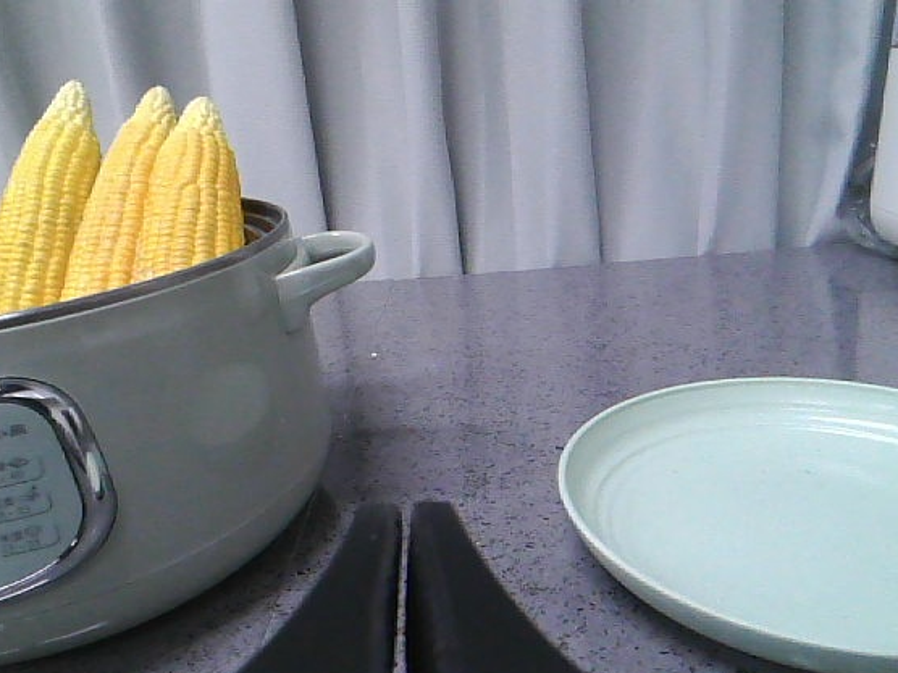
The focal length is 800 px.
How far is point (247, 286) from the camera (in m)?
0.299
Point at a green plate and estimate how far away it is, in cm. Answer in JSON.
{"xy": [763, 517], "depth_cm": 32.7}
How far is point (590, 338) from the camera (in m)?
0.562
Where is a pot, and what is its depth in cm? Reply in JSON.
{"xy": [199, 438], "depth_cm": 28.3}
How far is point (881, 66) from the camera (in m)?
0.650
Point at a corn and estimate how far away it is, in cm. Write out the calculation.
Position in the image: (44, 200)
Edge pixels: (4, 192), (81, 216)
Size in the image = sqrt((81 - 4)**2 + (216 - 192)**2) = 81 px
Real size ~ 3.8 cm
Depth = focal length * real size / size in the image = 800 * 3.8 / 81 = 37.5 cm
